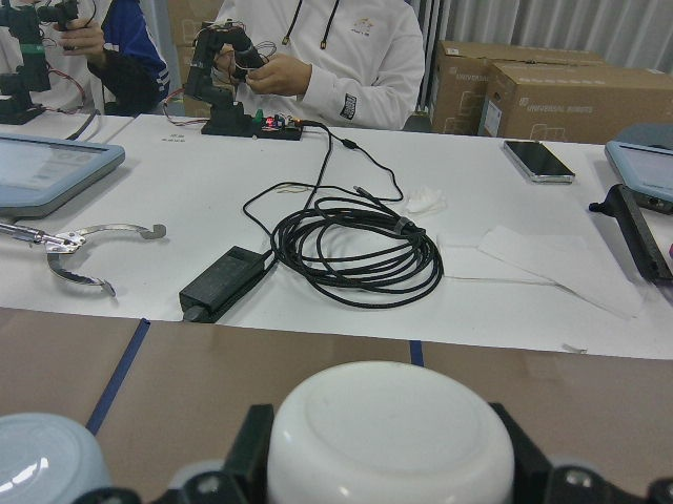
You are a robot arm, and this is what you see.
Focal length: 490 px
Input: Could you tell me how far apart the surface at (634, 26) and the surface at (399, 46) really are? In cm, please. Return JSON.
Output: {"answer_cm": 243.9}
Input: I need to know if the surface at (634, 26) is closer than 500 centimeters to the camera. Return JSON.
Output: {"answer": true}
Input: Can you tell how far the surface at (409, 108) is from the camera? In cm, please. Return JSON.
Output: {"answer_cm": 129.6}
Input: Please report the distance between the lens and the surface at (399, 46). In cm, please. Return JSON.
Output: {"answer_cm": 125.2}
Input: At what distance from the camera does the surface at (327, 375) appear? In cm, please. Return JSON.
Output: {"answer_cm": 13.7}
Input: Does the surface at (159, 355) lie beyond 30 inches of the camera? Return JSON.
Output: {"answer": false}
